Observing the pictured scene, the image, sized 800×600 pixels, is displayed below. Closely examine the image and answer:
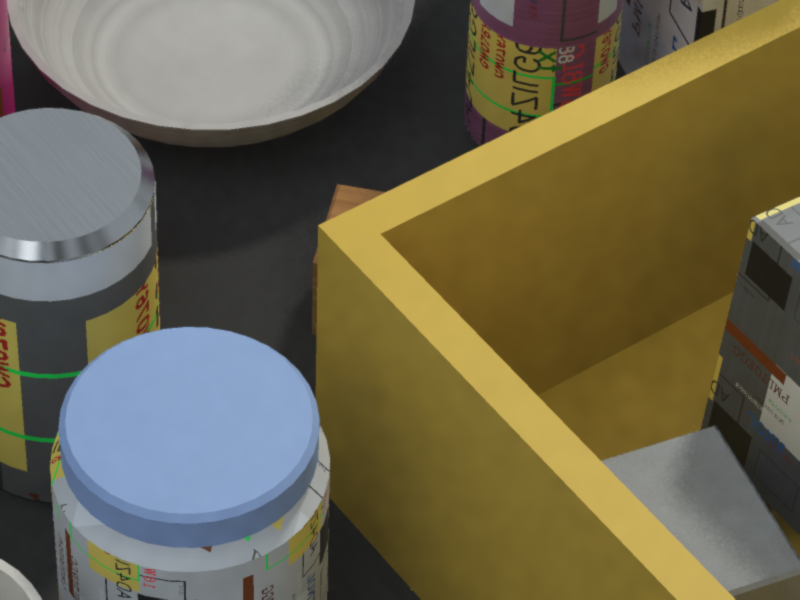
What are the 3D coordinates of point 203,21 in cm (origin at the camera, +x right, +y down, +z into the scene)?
(-7.3, -10.3, 129.2)

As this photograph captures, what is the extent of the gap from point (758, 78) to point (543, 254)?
91 mm

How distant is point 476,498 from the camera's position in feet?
3.44

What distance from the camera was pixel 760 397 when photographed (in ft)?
3.66

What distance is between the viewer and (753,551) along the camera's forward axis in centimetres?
108.2

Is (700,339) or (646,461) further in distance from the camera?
(700,339)

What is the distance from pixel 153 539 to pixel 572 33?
28.2 centimetres

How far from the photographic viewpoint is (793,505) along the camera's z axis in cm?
112.3

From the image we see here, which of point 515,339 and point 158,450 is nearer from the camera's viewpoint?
point 158,450

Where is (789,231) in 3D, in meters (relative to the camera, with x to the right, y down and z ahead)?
(0.121, -0.021, 1.084)

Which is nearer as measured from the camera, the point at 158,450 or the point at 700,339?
the point at 158,450

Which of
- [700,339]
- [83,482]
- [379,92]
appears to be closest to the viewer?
[83,482]

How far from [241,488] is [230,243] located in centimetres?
22.8

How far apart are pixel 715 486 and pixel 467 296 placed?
9.8 cm

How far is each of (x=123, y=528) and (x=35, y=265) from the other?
9.3cm

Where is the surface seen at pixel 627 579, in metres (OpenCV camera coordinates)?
(0.064, 0.079, 0.986)

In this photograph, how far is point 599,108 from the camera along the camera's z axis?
109.9 centimetres

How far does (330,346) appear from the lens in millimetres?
1091

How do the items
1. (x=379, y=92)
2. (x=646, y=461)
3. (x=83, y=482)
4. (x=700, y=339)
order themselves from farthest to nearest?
(x=379, y=92), (x=700, y=339), (x=646, y=461), (x=83, y=482)

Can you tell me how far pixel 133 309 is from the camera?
1.08 metres

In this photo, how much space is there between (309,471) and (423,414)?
5.1cm

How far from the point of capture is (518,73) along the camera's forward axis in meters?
1.21

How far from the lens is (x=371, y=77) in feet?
4.02
